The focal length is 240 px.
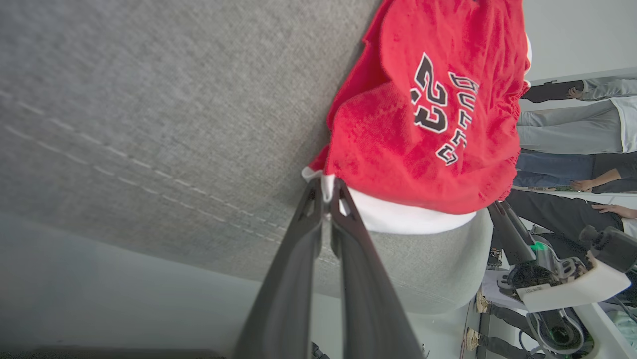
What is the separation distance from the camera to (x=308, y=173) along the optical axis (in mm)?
106

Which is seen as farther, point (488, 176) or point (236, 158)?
point (488, 176)

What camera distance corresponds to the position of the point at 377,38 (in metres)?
0.10

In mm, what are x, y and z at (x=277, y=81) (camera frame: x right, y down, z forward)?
(-14, -32, 86)

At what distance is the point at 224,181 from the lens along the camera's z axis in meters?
0.09

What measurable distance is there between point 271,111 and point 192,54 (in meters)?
0.03

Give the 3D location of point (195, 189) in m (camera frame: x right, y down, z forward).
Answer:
(-0.041, 0.006, 0.082)

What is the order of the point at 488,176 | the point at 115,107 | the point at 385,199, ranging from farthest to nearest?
the point at 488,176
the point at 385,199
the point at 115,107

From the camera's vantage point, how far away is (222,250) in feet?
0.32

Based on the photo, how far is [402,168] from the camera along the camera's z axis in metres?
0.12

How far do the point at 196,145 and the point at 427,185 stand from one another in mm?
115

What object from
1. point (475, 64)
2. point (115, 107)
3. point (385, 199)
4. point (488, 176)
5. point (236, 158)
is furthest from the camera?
point (488, 176)

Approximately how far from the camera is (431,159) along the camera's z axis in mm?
130

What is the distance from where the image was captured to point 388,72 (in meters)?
0.10

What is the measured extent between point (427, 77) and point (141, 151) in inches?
4.99

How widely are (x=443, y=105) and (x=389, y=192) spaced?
58 millimetres

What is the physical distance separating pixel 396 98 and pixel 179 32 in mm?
81

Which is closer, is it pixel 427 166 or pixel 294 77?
pixel 294 77

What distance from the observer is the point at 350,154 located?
10.5 cm

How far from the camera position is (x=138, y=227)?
7.9cm

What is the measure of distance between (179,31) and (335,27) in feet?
0.19

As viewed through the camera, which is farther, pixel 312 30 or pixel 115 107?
pixel 312 30

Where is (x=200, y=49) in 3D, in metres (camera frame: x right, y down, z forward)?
(-0.034, -0.035, 0.069)
